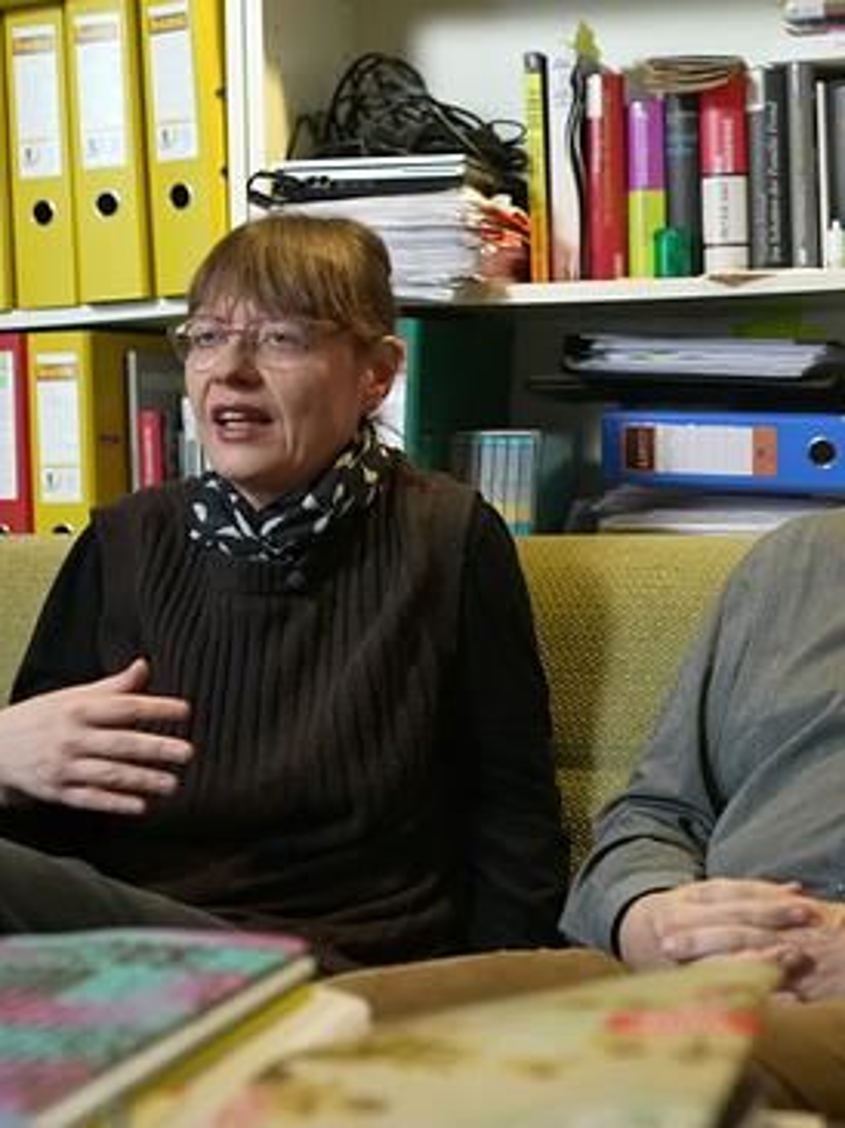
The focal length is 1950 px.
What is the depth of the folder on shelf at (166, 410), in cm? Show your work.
Edges: (157, 347), (164, 483)
Actual span ≈ 17.9 cm
Span in pixels = √((164 - 157)² + (483 - 347)²) = 136 px
Depth = focal length × actual span / span in pixels = 1950 × 17.9 / 136 = 256.7 cm
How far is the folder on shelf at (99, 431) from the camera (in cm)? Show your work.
Edges: (72, 331), (72, 534)
Actual span ≈ 26.2 cm
Span in pixels = 534 - 331 = 203 px
Depth = focal length × actual span / span in pixels = 1950 × 26.2 / 203 = 251.7 cm
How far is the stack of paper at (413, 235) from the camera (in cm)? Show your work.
Edges: (276, 208), (526, 260)
Actual span ≈ 30.1 cm
Span in pixels = √((526 - 276)² + (260 - 208)²) = 255 px
Depth = focal length × actual span / span in pixels = 1950 × 30.1 / 255 = 230.2 cm
